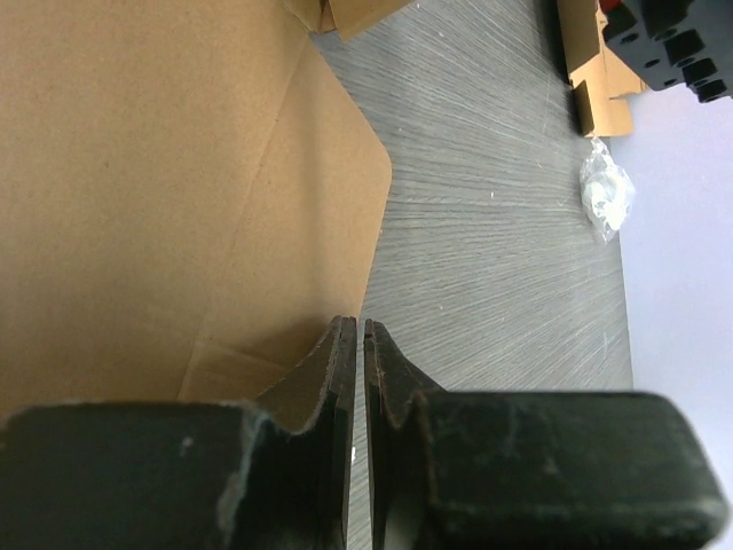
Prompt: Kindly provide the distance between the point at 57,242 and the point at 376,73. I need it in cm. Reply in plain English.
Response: Close to 13.7 centimeters.

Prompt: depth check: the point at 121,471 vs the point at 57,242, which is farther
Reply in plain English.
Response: The point at 57,242 sits farther back.

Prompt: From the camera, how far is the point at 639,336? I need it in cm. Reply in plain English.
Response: It's roughly 59.8 centimeters from the lens.

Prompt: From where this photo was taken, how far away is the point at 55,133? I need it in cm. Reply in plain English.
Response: That's 9.4 centimeters.

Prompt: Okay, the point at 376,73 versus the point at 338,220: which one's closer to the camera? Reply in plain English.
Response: The point at 338,220 is the nearer one.

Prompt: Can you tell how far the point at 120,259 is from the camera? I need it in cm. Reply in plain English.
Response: 10.2 centimeters, roughly.

